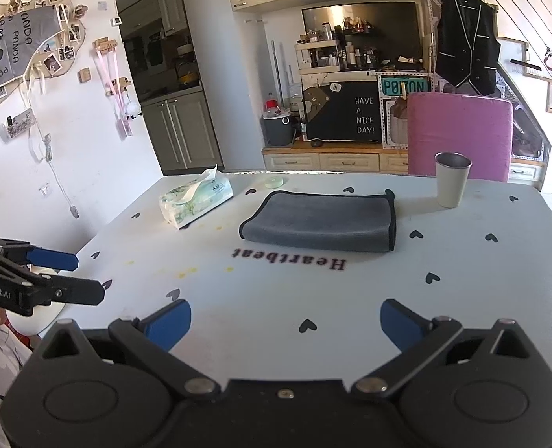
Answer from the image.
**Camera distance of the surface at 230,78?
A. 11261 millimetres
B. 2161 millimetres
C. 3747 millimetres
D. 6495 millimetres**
B.

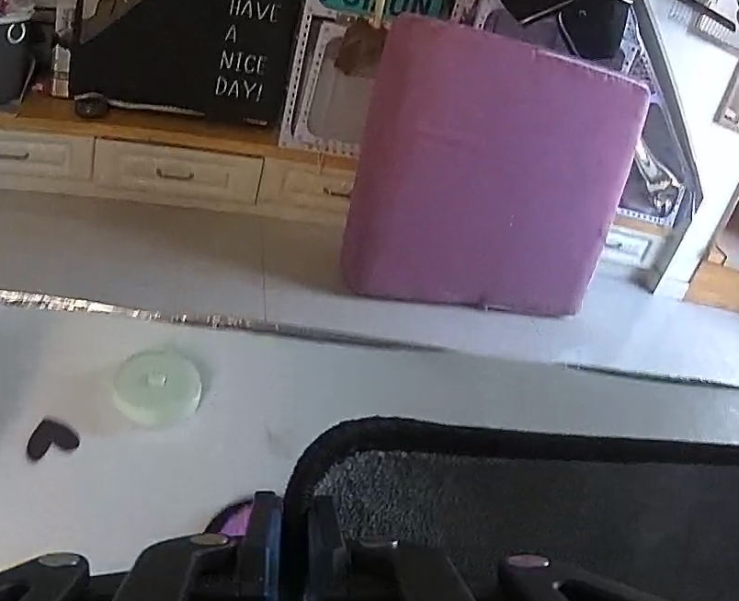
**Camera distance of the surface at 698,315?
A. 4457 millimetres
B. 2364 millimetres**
B.

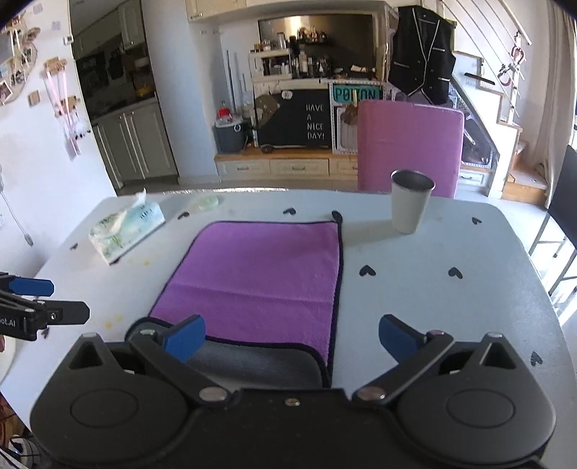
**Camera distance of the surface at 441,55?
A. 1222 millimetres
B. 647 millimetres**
A.

